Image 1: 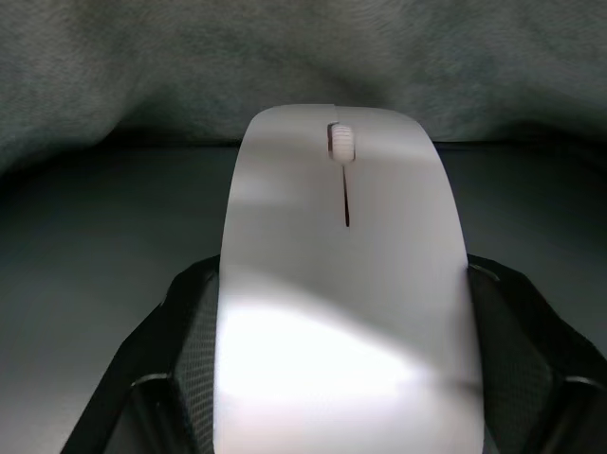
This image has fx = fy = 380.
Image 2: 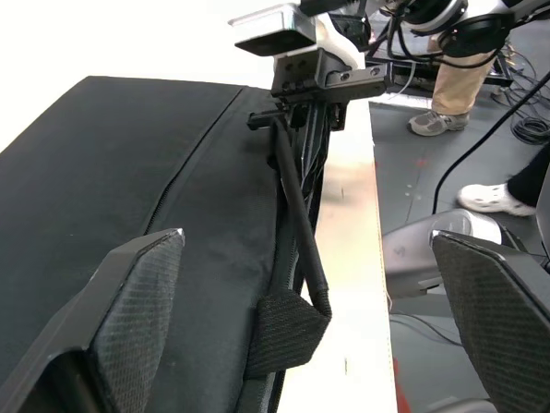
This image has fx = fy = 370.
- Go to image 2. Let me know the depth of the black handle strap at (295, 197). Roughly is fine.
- 241 millimetres
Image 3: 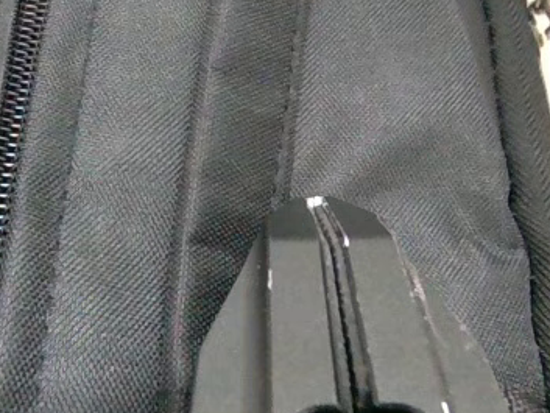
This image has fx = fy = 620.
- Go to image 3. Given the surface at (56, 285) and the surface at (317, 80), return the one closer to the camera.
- the surface at (56, 285)
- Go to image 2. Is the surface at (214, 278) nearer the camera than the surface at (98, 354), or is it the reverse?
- the surface at (98, 354)
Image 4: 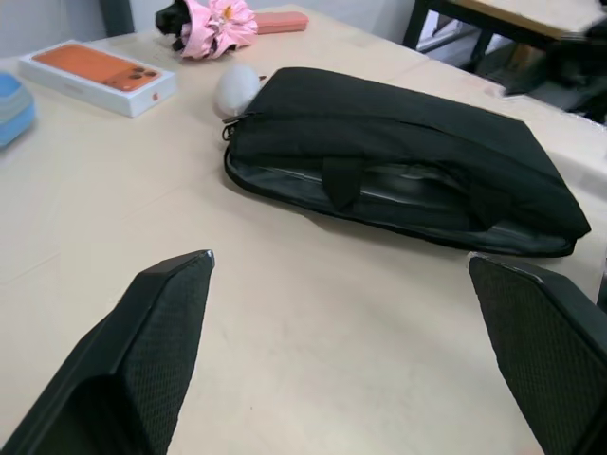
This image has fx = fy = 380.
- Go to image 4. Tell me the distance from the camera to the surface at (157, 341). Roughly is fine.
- 67 millimetres
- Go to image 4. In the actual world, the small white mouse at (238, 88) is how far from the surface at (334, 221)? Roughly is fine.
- 231 millimetres
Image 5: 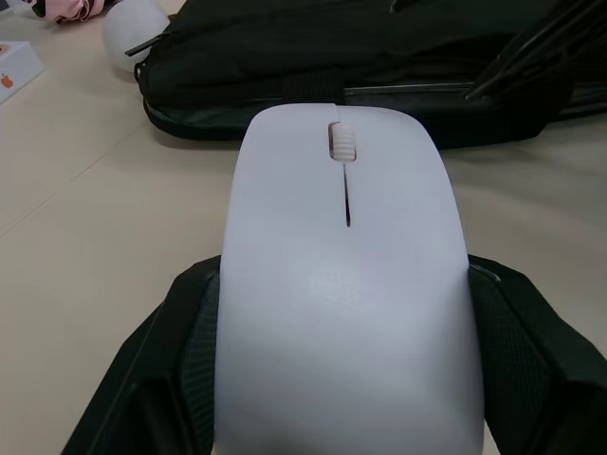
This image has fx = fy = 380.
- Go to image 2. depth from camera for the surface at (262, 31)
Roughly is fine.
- 205 millimetres
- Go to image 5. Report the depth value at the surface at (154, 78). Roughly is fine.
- 250 millimetres
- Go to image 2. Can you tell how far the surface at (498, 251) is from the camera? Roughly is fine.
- 78 millimetres
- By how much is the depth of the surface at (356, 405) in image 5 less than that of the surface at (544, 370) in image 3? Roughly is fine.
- 29 millimetres
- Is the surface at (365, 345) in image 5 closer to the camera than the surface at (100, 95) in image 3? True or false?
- true
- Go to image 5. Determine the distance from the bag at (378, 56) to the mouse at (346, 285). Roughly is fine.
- 185 millimetres
